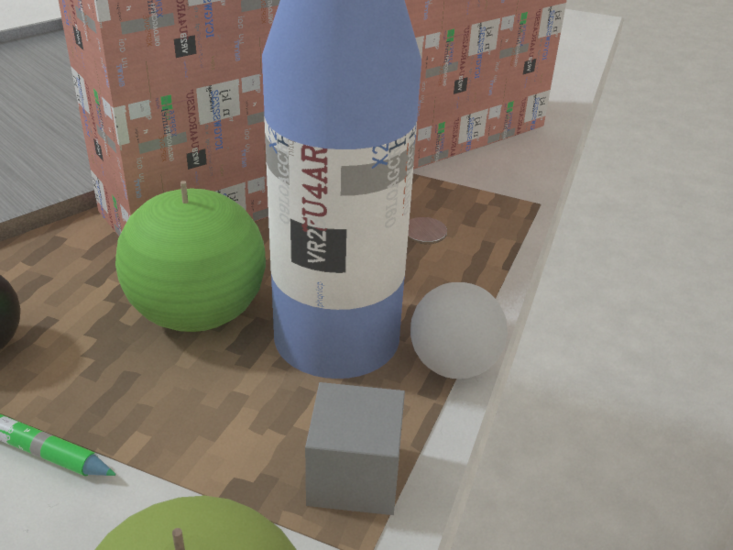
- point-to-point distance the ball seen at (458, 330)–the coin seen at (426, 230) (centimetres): 12.9
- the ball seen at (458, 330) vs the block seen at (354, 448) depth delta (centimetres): 5.1
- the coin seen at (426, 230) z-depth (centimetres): 45.9
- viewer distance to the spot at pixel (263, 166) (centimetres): 44.5
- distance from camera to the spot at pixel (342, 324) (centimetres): 34.5
